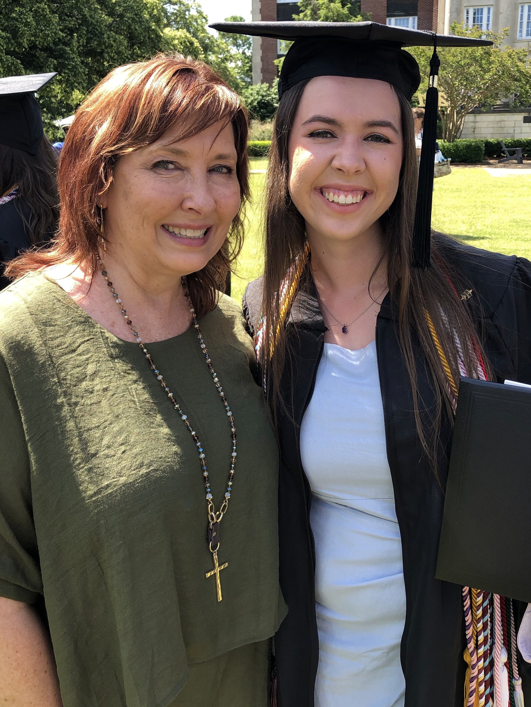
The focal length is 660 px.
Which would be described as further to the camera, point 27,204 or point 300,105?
point 27,204

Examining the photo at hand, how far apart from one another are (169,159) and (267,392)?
2.28 feet

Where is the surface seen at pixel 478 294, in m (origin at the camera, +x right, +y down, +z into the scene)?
(0.58, -0.16, 1.81)

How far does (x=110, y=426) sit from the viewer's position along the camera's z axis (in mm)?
1390

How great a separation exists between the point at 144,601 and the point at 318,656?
59 cm

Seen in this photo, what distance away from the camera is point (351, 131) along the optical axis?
183 cm

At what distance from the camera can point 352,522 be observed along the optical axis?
68.8 inches

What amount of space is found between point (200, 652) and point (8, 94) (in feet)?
8.39

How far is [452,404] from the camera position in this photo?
1.70m

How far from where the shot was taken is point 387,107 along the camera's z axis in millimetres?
1863

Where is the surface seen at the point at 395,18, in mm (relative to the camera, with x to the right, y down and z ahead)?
(7875, -20316, 39558)

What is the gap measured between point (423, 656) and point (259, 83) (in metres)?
41.7

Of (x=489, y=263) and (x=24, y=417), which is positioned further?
(x=489, y=263)

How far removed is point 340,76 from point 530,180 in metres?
19.2

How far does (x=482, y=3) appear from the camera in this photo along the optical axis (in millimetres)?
35326

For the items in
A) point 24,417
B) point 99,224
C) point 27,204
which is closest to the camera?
point 24,417

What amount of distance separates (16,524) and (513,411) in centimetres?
105

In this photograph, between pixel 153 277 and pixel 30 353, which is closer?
pixel 30 353

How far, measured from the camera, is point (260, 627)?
5.46ft

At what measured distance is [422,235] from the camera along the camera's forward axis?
6.25 feet

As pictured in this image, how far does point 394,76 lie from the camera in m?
1.93

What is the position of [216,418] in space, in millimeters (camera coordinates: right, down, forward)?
(-116, 154, 1586)

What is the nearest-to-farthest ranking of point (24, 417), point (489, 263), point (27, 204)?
point (24, 417) < point (489, 263) < point (27, 204)
